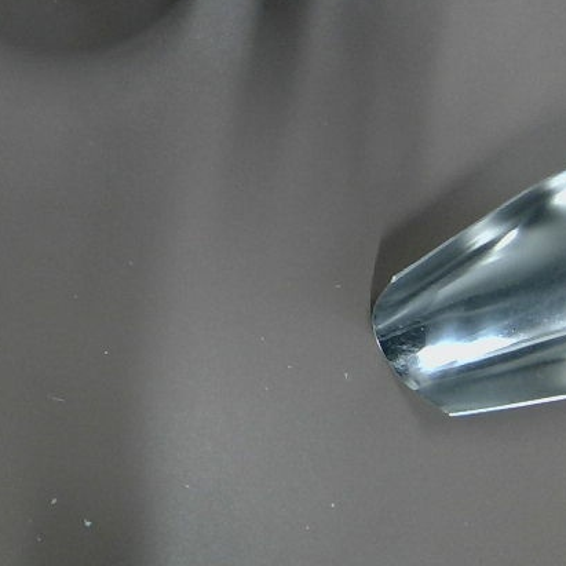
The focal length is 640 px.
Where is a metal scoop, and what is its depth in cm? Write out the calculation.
Pixel: (508, 318)
Edges: (495, 210), (529, 404)
Size in the image = √((529 − 495)² + (404 − 210)²) = 197 px
Physical size ≈ 9.2 cm
Depth = focal length × physical size / size in the image = 640 × 9.2 / 197 = 29.9 cm
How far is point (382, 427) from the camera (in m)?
0.305
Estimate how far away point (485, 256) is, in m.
0.287
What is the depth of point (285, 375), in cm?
30.4
